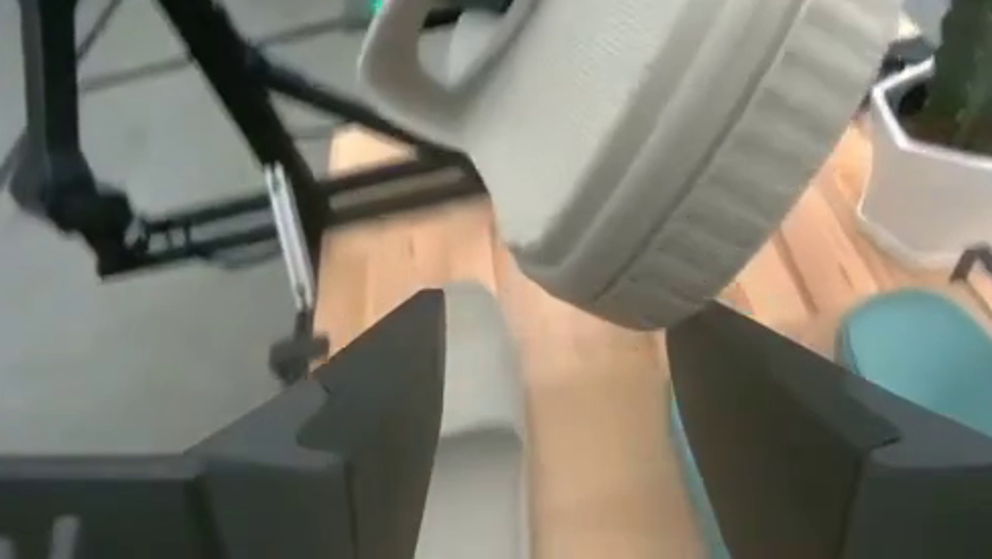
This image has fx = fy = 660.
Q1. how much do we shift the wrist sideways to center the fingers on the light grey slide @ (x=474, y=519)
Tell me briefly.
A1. Just about 2.7 cm to the left.

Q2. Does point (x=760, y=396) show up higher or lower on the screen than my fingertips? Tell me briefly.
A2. In the picture, point (x=760, y=396) appears lower than the fingertips.

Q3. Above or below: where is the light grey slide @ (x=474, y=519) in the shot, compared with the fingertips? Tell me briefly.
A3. In the shot, the light grey slide @ (x=474, y=519) is below the fingertips.

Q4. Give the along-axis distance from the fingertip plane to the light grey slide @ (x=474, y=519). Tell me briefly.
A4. Looks like 17.8 cm.

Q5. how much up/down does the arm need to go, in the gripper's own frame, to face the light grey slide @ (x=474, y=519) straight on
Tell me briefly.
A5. Offset is 23.5 cm down.

